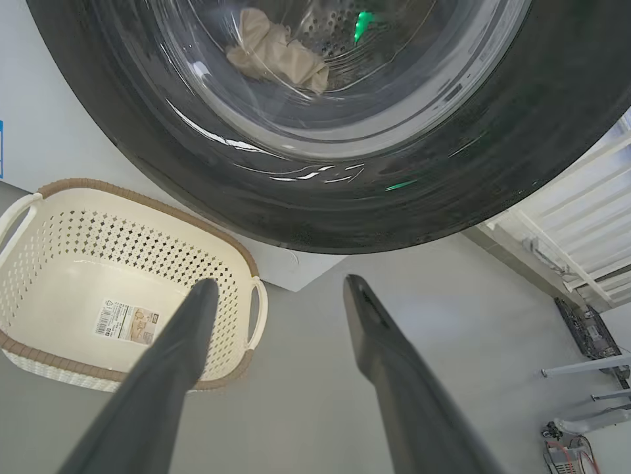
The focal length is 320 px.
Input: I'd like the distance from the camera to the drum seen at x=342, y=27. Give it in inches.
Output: It's about 14.4 in away.
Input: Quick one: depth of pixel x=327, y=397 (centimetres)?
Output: I'd say 60.0 cm.
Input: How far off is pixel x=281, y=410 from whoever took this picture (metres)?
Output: Around 0.526 m.
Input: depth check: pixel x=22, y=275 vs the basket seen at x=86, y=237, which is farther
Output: The basket seen at x=86, y=237 is farther.
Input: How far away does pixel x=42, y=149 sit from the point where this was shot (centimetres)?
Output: Roughly 36.5 cm from the viewpoint.
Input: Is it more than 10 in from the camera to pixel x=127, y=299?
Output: Yes
